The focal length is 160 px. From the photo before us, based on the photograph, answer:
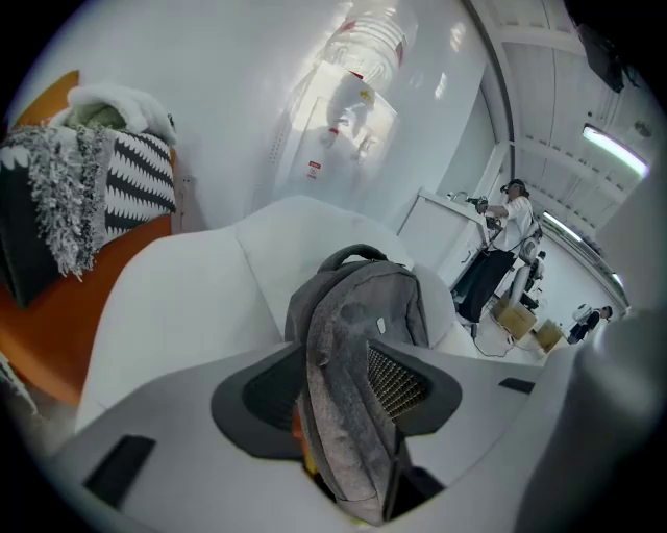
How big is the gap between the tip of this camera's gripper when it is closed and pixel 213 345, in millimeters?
154

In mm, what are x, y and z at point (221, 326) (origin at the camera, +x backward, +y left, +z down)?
(-157, 135, 73)

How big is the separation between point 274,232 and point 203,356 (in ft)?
0.64

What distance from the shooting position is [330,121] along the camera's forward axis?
0.32 m

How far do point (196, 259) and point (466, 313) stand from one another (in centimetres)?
174.3

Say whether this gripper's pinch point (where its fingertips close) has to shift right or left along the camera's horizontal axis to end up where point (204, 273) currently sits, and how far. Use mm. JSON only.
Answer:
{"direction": "left", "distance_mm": 166}

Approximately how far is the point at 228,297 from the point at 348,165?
0.45 m

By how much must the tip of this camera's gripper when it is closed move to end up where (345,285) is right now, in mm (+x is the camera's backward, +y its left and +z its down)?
(-32, -2, -35)

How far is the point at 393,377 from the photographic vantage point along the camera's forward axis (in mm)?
77

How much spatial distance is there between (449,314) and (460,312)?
1.15 meters

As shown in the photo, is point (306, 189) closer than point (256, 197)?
Yes

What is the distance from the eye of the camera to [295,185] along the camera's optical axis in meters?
0.39

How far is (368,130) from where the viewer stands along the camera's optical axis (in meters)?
0.37

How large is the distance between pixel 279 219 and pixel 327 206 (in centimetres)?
11.6

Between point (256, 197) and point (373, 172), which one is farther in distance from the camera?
point (256, 197)

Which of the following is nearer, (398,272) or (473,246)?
(398,272)

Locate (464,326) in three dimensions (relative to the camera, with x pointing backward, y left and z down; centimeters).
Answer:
(-113.4, -116.6, 55.5)

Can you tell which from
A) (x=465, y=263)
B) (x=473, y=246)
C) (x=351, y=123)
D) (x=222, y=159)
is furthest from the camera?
(x=465, y=263)

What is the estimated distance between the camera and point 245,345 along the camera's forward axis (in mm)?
179

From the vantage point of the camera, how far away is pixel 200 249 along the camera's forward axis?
16.6cm

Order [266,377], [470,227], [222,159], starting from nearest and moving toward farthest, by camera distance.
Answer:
[266,377], [222,159], [470,227]

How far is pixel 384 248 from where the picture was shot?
0.39 m

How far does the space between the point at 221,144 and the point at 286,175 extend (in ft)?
1.23

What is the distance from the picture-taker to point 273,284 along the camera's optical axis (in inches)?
9.12

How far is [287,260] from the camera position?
0.24m

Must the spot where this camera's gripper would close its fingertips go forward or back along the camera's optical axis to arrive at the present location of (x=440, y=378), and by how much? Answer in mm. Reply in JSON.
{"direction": "back", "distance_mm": 57}

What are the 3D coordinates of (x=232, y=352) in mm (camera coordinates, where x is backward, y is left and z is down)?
(-161, 127, 109)
